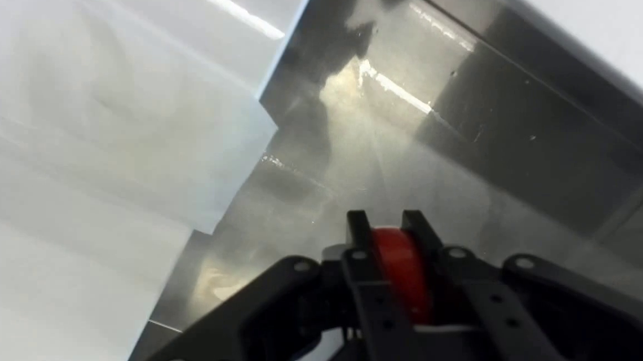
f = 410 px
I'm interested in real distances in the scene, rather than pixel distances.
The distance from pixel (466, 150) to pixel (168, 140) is 28.4 centimetres.
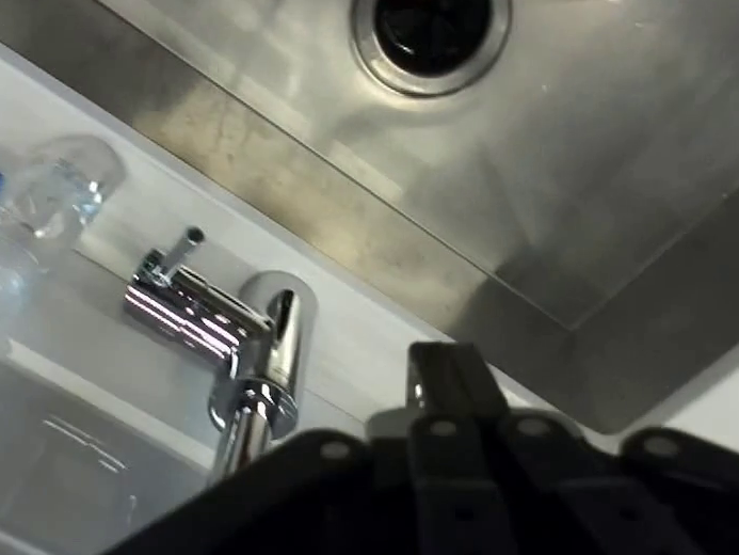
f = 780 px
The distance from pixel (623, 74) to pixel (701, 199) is 13.6 centimetres.
